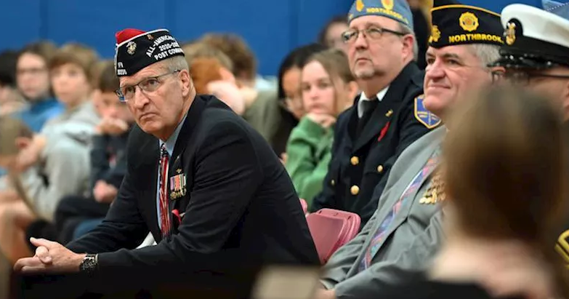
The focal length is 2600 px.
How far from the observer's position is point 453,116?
14.2 ft

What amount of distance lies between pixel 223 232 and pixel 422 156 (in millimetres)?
632

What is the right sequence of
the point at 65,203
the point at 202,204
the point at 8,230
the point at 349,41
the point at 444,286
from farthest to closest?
the point at 65,203
the point at 8,230
the point at 349,41
the point at 202,204
the point at 444,286

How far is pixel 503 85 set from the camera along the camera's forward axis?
433 centimetres

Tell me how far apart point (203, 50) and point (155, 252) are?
4.78 meters

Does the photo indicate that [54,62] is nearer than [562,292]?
No

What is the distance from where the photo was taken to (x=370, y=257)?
25.1 ft

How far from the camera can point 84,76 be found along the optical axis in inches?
631

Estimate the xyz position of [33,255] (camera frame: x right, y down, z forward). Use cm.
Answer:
(-75, 32, 775)

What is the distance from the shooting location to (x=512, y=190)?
4072mm

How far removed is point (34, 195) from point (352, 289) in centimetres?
787

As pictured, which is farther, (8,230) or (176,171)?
(8,230)

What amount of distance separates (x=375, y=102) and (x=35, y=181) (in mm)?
5545

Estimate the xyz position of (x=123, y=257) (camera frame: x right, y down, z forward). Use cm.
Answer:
(-47, 31, 753)

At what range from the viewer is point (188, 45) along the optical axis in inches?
505

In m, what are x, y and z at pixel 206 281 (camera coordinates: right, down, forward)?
(-0.15, 0.25, 4.94)

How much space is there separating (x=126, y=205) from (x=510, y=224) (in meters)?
4.42

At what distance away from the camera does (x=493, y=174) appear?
4080mm

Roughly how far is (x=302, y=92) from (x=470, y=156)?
305 inches

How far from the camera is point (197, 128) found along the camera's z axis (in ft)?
26.3

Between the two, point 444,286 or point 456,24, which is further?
point 456,24

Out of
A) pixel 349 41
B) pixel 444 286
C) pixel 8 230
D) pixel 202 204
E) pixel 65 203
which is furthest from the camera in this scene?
pixel 65 203

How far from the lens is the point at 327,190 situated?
9.87 metres
